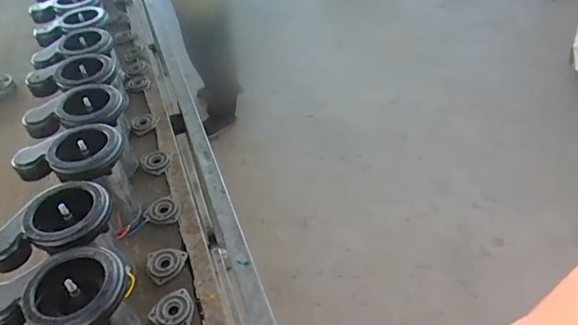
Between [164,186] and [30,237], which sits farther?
[164,186]

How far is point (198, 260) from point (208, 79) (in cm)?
180.6

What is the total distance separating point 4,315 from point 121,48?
3.469ft

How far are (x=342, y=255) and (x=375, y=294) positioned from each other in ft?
0.649

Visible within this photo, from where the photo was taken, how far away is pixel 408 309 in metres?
1.629

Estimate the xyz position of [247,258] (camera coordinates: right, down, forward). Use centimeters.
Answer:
(-7.3, 16.8, 78.4)

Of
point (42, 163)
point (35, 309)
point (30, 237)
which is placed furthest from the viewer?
point (42, 163)

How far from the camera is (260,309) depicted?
27.79 inches

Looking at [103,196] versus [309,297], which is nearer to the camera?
[103,196]

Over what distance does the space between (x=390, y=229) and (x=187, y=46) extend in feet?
4.484

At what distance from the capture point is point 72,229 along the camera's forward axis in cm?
60.7

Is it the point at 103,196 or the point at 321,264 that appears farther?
the point at 321,264

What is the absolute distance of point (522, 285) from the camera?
5.636ft

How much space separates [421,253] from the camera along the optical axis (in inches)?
71.51

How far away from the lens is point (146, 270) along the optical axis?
0.777 meters

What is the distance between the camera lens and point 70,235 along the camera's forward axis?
609 millimetres

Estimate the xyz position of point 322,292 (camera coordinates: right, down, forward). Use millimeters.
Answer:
(128, 491, 1684)

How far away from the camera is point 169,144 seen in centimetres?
102.3

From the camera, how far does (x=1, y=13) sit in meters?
1.328

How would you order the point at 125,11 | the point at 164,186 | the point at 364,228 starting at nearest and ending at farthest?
1. the point at 164,186
2. the point at 125,11
3. the point at 364,228

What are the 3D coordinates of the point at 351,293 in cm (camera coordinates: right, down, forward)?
(23.6, 49.6, 169.2)

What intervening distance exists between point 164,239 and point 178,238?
0.025 meters

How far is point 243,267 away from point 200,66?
1814 millimetres
